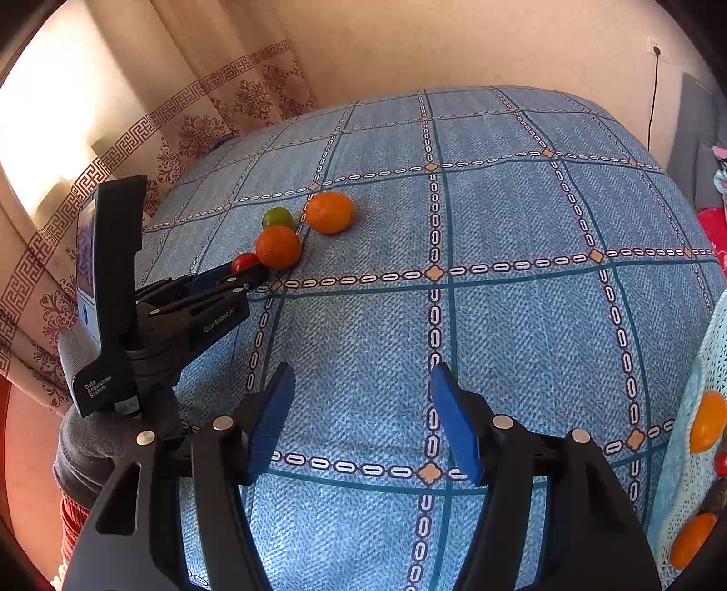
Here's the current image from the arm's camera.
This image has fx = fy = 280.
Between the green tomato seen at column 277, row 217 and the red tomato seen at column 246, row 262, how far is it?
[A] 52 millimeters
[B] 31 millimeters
[A]
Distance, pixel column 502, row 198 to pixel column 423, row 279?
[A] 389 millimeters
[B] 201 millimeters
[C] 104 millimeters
[C]
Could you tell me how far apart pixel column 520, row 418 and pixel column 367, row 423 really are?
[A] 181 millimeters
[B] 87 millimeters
[B]
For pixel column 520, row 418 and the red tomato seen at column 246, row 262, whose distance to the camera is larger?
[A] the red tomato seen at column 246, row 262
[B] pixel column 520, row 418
[A]
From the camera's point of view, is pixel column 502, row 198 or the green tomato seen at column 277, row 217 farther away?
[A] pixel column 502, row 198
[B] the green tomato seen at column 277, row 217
[B]
